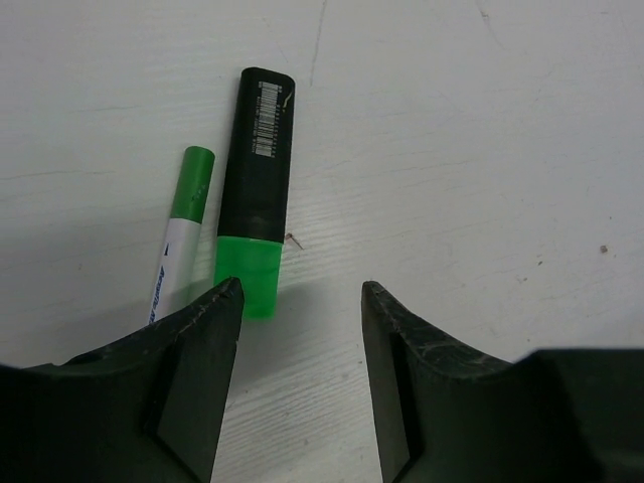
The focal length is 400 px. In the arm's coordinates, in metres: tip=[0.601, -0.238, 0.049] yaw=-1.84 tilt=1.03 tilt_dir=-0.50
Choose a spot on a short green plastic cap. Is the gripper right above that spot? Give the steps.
Short green plastic cap: at (249, 277)
Where the gripper would land: (279, 289)
Offset right in the picture: about -0.017 m
Offset up in the picture: about 0.005 m
Picture right, in the arm's axes = (cos(yaw), sin(yaw)) = (cos(-1.84), sin(-1.84)) = (-0.266, -0.964)
Picture up, in the arm's axes = (-sin(yaw), cos(yaw)) = (0.964, -0.266)
Move = offset right * picture right + offset up * picture up = -0.017 * (-0.266, -0.964) + 0.005 * (0.964, -0.266) = (0.009, 0.015) m
New position = tip + move = (0.601, -0.238) + (0.009, 0.015) = (0.610, -0.223) m
Distance to move = sqrt(0.009^2 + 0.015^2) = 0.017 m
Lined up (within 0.02 m)? 0.017 < 0.02, so yes
